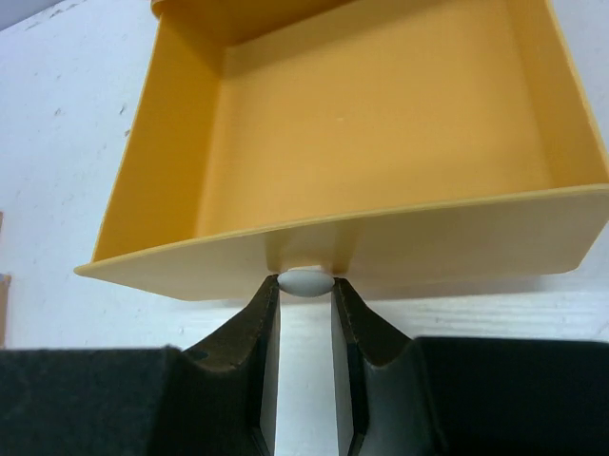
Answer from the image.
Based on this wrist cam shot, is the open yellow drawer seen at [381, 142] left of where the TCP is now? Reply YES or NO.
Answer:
NO
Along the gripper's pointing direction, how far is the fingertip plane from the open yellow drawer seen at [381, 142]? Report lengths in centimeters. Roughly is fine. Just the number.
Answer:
9
